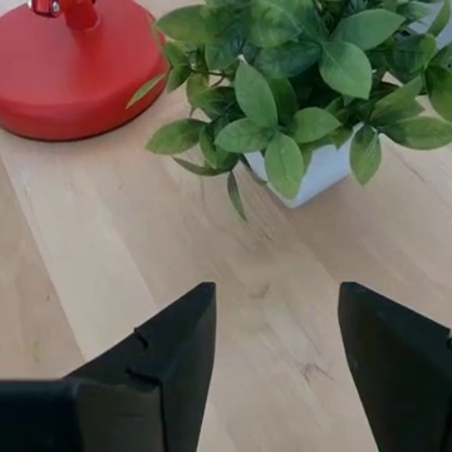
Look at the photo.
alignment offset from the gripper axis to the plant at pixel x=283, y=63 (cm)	right: 0.6 / up: 6.0
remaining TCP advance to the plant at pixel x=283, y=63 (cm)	6.4
